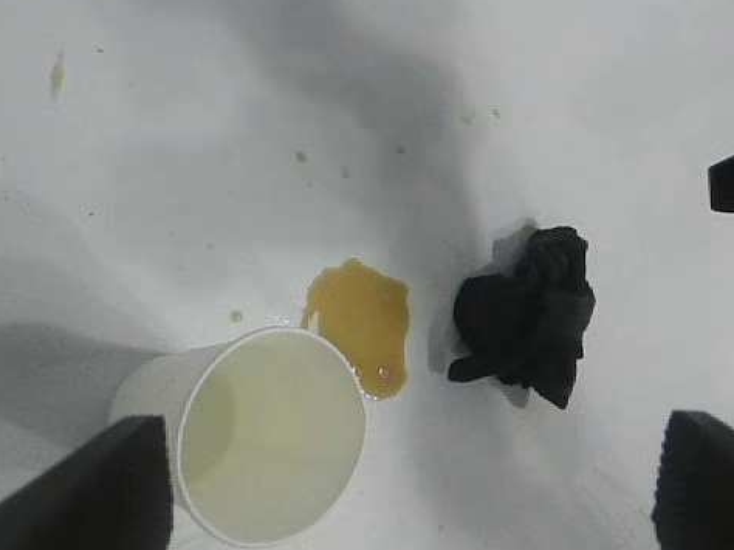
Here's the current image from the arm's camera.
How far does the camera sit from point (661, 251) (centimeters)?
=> 56.2 cm.
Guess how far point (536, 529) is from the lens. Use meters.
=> 0.453 m.
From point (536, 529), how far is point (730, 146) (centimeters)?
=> 37.4 cm.
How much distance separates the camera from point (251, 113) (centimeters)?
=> 35.1 cm.
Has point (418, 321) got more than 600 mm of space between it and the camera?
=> Nope.
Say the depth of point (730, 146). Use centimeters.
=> 64.2 cm.
